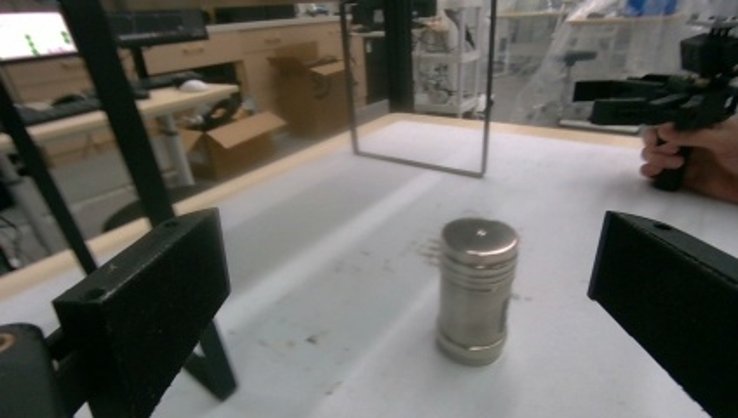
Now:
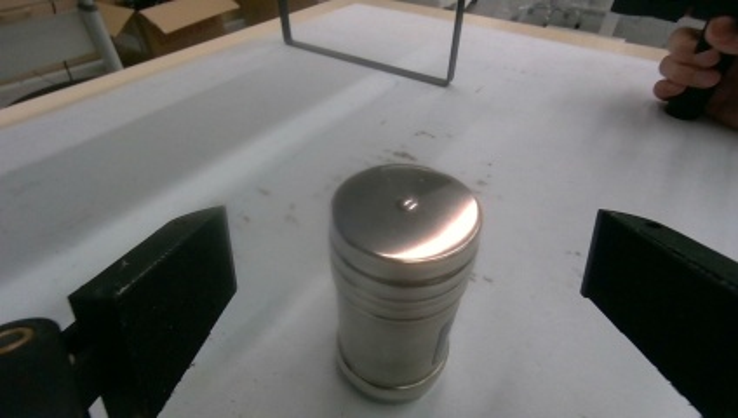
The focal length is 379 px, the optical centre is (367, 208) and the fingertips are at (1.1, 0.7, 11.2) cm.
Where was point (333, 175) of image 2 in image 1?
[410, 240]
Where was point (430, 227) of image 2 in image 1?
[492, 241]
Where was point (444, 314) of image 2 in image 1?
[503, 290]
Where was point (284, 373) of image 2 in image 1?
[405, 351]
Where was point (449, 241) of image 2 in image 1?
[503, 247]
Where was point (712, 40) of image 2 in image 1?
[665, 138]
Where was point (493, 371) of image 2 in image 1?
[538, 348]
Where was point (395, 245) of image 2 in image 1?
[476, 249]
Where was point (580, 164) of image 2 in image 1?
[588, 225]
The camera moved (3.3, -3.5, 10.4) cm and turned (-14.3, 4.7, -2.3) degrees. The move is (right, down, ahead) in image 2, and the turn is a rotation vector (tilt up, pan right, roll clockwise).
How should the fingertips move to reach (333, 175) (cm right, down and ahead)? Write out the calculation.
In image 1: (410, 240)
Lens distortion: small
With the camera's turn undone = (410, 240) rotated by (14.3, -4.7, 2.3) degrees = (379, 146)
Parallax in x = 379 − 333 = 46 px
Pixels from centre = 379 − 367 = 12 px
Depth = (focal length × move right − pixels from centre × move ahead) ÷ parallax = (379 × 3.3 − 12 × 10.4) ÷ 46 = (1250.7 − 124.8) ÷ 46 = 1125.9 ÷ 46 = 24.5 cm
Right of the camera = (x − centre x) × depth ÷ focal length = (333 − 367) × 24.5 ÷ 379 = -2.2 cm
Down from the camera = (y − centre y) × depth ÷ focal length = (175 − 208) × 24.5 ÷ 379 = -2.1 cm
From the fingertips = (right, down, depth) − fingertips = (-2.2, -2.1, 24.5) − (1.1, 0.7, 11.2) = (-3.3, -2.8, 13.3) cm
Between the fingers? no
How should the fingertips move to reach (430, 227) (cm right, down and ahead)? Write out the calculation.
In image 1: (492, 241)
Lens distortion: small
With the camera's turn undone = (492, 241) rotated by (14.3, -4.7, 2.3) degrees = (460, 150)
Parallax in y = 150 − 227 = -77 px
Pixels from centre = 150 − 208 = -58 px
Depth = (focal length × move down − pixels from centre × move ahead) ÷ parallax = (379 × (-3.5) − (-58) × 10.4) ÷ (-77) = (-1326.5 − (-603.2)) ÷ (-77) = -723.3 ÷ (-77) = 9.4 cm
Right of the camera = (x − centre x) × depth ÷ focal length = (430 − 367) × 9.4 ÷ 379 = 1.6 cm
Down from the camera = (y − centre y) × depth ÷ focal length = (227 − 208) × 9.4 ÷ 379 = 0.5 cm
From the fingertips = (right, down, depth) − fingertips = (1.6, 0.5, 9.4) − (1.1, 0.7, 11.2) = (0.5, -0.2, -1.8) cm
Between the fingers? yes
